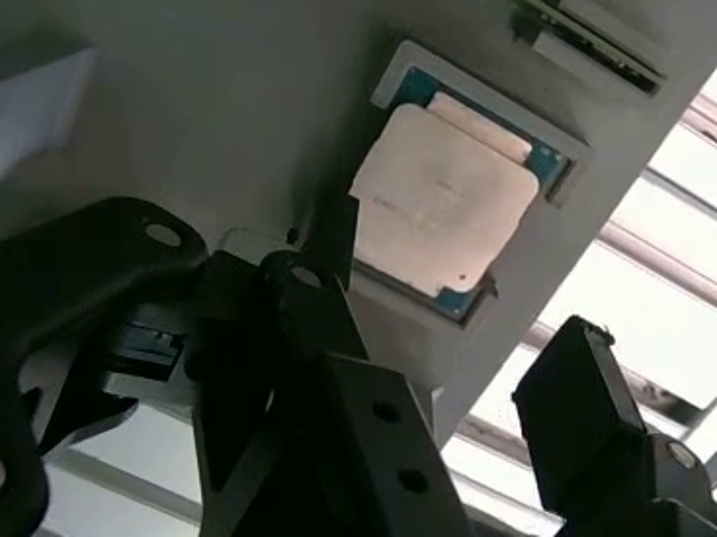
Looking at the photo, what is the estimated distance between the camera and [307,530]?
0.077 metres

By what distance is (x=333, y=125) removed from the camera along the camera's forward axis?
8.33 inches

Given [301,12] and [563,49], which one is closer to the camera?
[563,49]

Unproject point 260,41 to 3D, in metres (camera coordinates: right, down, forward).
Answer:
(-0.025, -0.058, 0.205)

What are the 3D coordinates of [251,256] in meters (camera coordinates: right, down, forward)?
(-0.017, -0.002, 0.126)

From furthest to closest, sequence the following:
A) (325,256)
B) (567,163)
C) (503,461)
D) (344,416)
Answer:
1. (503,461)
2. (567,163)
3. (325,256)
4. (344,416)

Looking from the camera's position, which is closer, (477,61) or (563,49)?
(563,49)

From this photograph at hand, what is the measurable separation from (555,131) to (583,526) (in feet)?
0.370

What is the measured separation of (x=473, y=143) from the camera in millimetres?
196

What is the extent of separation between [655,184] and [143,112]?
0.144 metres

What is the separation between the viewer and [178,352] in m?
0.106

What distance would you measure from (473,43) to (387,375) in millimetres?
132

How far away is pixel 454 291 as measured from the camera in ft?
0.706

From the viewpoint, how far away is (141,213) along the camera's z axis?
11.1 centimetres

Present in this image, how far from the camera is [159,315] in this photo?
10.3 centimetres

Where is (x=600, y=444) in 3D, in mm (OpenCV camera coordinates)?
(39, 29, 122)

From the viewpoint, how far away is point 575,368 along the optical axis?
139 millimetres

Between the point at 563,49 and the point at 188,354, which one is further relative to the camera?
the point at 563,49

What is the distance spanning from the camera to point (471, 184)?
7.87 inches

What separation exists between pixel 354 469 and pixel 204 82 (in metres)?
0.155

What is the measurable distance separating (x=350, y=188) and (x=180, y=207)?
0.159 ft

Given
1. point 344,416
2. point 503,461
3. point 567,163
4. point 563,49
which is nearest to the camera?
point 344,416

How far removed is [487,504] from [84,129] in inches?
7.03
